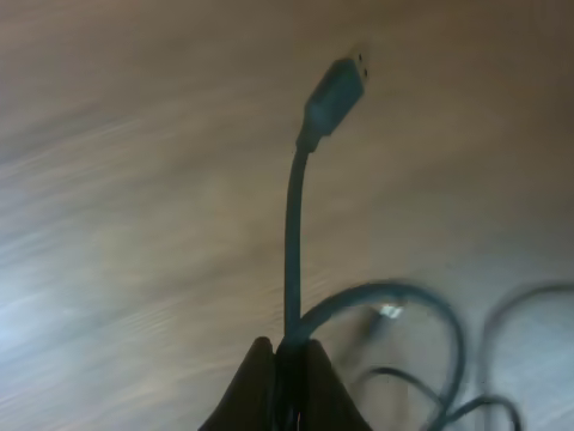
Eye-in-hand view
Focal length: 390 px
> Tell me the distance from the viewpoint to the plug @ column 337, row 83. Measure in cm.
The camera is 22.3 centimetres from the plug @ column 337, row 83.
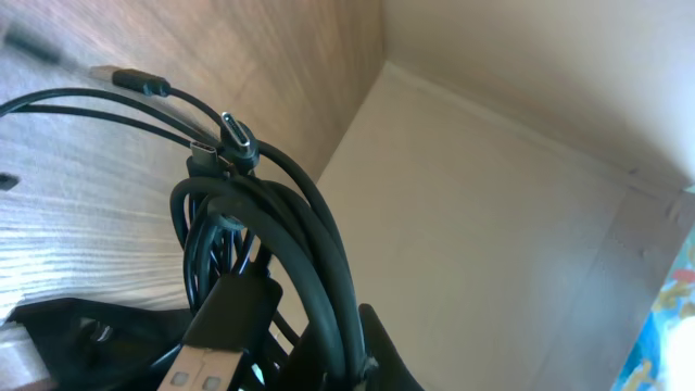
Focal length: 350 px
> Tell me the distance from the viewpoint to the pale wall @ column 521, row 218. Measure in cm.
The camera is 80.6 centimetres from the pale wall @ column 521, row 218.
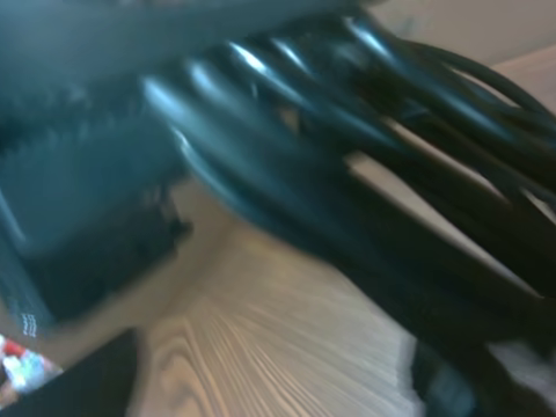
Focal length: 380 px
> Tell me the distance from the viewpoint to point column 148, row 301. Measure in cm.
The camera is 81.7 centimetres from point column 148, row 301.
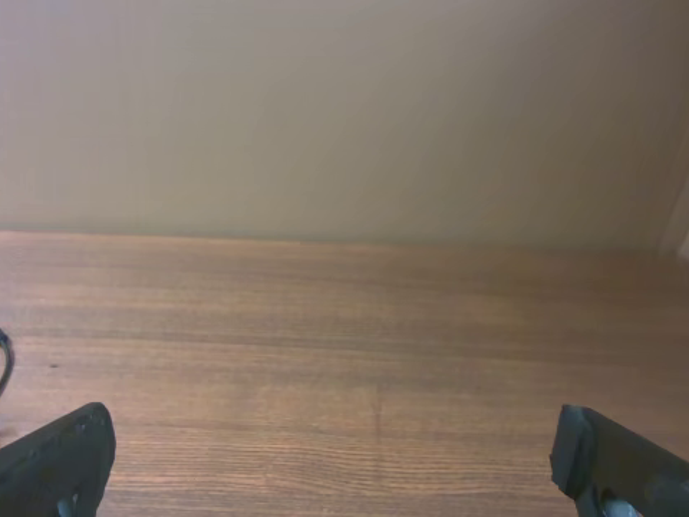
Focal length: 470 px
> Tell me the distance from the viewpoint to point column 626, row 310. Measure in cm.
The camera is 51.2 centimetres from point column 626, row 310.
